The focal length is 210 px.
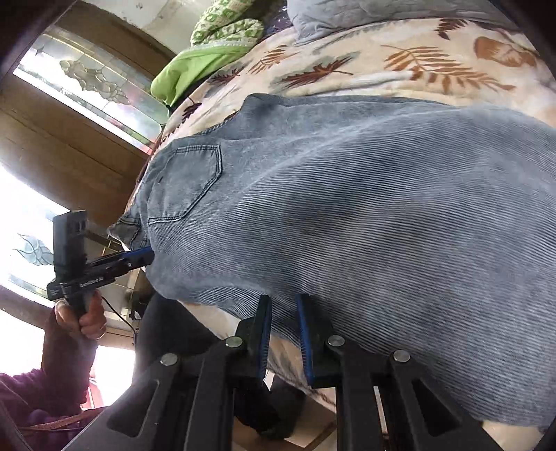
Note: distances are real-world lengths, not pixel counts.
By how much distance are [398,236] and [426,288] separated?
31 millimetres

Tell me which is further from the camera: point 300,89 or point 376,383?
point 300,89

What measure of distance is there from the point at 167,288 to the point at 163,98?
734 millimetres

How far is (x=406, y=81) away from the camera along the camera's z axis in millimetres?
132

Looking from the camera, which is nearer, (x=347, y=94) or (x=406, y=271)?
(x=406, y=271)

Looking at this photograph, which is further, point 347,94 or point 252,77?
point 252,77

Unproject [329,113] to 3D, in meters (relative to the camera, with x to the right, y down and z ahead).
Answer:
(0.039, -0.107, 0.148)

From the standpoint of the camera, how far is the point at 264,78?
311 millimetres

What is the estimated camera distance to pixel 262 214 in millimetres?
131

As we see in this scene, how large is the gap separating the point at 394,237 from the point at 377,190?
26mm

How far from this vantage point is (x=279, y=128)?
0.178 meters

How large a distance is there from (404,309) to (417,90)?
182 mm

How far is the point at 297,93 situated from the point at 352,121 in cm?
12.5

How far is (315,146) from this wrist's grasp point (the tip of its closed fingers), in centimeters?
10.4

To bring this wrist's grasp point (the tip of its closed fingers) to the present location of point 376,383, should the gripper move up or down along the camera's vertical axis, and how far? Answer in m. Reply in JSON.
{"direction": "down", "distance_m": 0.018}

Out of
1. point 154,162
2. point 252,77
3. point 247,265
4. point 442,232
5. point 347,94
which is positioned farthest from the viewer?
point 252,77

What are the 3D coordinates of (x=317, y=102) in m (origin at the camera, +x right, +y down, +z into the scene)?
(0.033, -0.135, 0.168)

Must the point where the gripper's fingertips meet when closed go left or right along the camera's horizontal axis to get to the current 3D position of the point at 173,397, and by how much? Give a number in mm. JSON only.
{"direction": "left", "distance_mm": 39}

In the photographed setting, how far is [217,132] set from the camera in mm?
252

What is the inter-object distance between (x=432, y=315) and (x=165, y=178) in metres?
0.306

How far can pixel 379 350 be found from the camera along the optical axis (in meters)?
0.091

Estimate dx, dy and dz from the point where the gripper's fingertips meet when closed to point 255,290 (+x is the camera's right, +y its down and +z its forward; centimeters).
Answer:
(-1.8, -0.7, 0.5)

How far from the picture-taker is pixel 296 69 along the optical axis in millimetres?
261

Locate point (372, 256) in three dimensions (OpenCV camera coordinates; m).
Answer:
(0.048, 0.006, 0.106)

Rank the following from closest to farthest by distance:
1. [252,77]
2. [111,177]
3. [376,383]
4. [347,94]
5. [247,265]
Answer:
[376,383] → [247,265] → [347,94] → [252,77] → [111,177]

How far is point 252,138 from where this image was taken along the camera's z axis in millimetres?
198

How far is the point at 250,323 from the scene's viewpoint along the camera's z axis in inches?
3.80
